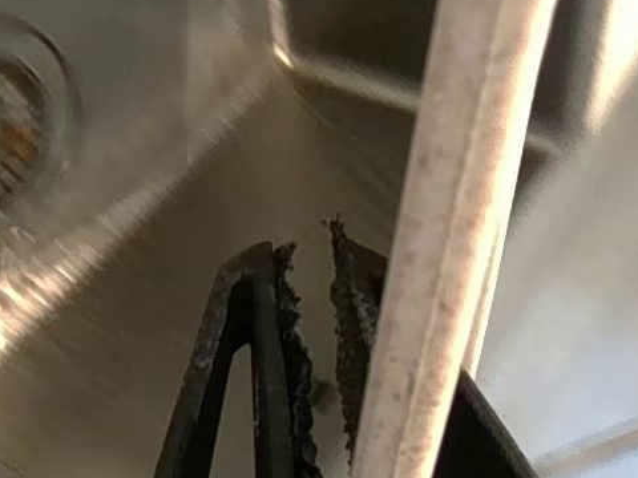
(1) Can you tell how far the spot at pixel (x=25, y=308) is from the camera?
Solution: Roughly 18.5 inches from the viewpoint.
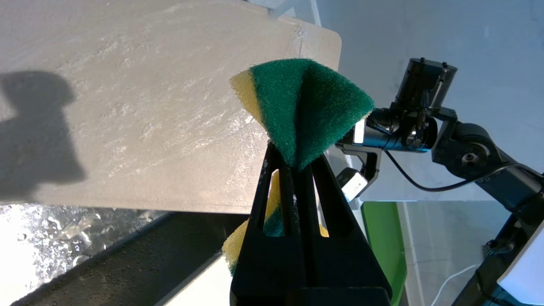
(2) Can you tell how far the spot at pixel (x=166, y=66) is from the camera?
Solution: Roughly 13.6 inches from the viewpoint.
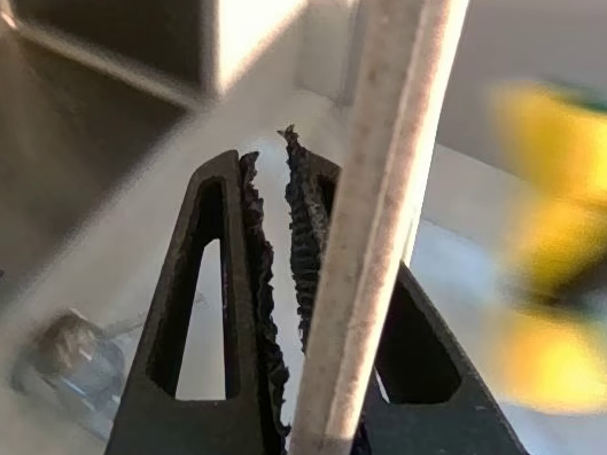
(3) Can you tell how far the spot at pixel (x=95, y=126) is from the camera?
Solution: Roughly 23.4 inches from the viewpoint.
